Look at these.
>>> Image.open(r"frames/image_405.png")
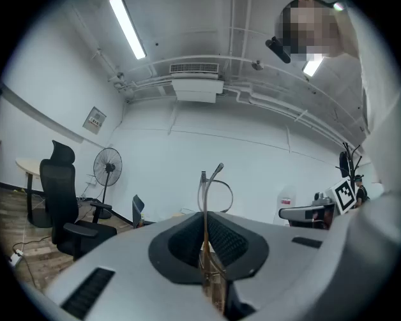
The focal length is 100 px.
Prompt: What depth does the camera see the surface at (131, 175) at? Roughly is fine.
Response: Roughly 1.7 m

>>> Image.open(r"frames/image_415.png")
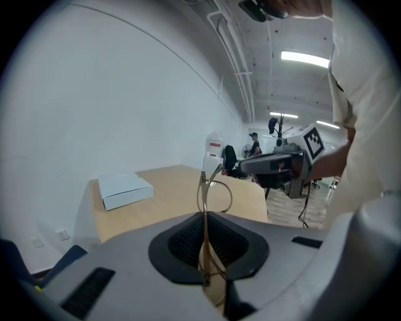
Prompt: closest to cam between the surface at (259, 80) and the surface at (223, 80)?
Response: The surface at (223, 80)

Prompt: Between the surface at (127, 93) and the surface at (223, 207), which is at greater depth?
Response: The surface at (127, 93)

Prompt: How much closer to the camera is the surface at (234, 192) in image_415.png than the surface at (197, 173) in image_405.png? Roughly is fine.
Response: 1.1 m

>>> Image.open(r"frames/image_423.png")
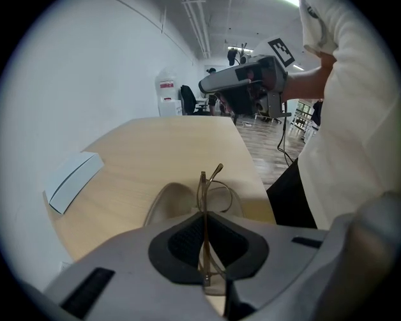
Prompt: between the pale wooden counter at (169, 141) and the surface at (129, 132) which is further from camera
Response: The surface at (129, 132)

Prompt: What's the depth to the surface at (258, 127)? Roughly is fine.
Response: Roughly 2.7 m

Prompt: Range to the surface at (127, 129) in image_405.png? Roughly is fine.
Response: Roughly 2.1 m

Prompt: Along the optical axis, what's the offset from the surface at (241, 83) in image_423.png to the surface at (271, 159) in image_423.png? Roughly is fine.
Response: Roughly 1.4 m

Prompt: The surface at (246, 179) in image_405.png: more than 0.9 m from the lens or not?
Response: Yes

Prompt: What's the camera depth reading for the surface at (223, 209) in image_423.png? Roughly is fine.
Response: Roughly 0.2 m

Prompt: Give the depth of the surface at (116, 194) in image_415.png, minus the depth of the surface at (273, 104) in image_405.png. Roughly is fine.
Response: -1.1 m

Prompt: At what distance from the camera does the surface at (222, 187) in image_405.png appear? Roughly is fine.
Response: Roughly 1.5 m

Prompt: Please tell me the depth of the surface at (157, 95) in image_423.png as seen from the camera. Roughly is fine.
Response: Roughly 1.2 m

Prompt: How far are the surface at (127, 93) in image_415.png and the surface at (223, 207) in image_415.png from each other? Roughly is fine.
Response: Roughly 1.0 m

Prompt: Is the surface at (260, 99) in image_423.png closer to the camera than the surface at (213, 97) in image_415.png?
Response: Yes

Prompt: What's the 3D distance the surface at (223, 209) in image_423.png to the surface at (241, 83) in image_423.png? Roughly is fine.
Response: Roughly 0.2 m

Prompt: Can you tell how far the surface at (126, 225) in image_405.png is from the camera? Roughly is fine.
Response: Roughly 1.4 m

